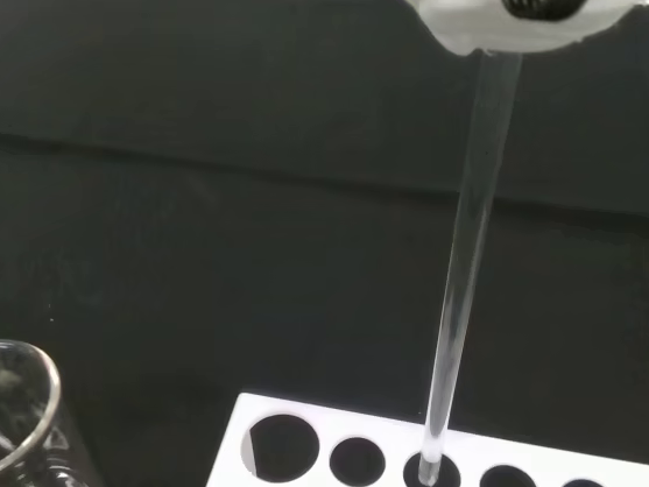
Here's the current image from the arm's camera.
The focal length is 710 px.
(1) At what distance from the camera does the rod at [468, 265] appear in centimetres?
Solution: approx. 19.9 cm
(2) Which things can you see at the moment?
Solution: I can see a clear rod or tube, a white rack with round holes, part of a clear glass container, a white piece at the top edge and a dark surface.
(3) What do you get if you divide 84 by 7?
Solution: 12
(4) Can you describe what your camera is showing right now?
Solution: A clear rod or tube hangs down from a white piece at the top of the view, with its lower end at a hole in a white rack on a dark surface and part of a clear glass container off to the left.
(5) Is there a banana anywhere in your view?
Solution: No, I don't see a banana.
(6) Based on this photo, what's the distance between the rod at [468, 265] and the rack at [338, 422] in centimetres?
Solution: approx. 11.5 cm
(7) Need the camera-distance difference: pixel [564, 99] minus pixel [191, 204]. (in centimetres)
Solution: approx. 9.2 cm
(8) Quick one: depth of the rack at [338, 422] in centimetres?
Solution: approx. 28.7 cm
